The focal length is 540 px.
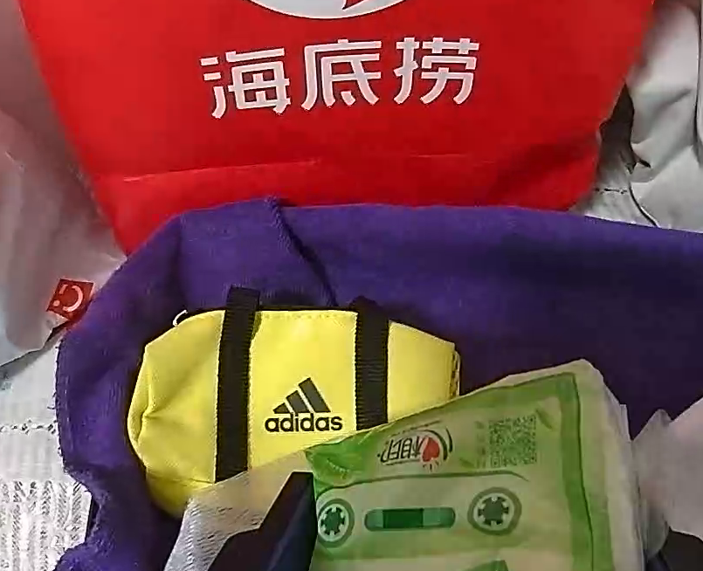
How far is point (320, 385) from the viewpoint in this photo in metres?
0.173

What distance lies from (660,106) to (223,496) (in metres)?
0.244

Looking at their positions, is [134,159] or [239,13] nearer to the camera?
[239,13]

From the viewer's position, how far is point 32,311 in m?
0.213

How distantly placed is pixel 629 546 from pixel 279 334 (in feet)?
0.435

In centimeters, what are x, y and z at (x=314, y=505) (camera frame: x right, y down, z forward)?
(-0.9, 4.4, 10.3)

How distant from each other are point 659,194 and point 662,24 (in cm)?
9.1

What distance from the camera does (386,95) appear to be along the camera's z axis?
0.609ft

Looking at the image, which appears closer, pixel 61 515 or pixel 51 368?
pixel 61 515

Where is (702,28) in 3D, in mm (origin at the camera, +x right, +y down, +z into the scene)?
(151, -125, 187)

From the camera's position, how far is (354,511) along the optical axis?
9.8cm

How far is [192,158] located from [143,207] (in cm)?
3.6

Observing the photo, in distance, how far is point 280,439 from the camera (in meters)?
0.170

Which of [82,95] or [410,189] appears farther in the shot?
[410,189]

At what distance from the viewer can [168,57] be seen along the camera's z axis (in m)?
0.169

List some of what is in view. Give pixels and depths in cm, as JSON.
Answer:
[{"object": "tissue pack", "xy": [474, 526], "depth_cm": 8.5}, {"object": "yellow pouch", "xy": [291, 386], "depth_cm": 17.5}, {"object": "purple towel", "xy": [561, 281], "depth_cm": 21.5}]

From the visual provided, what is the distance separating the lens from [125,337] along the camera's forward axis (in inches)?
6.84

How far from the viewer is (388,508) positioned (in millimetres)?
95
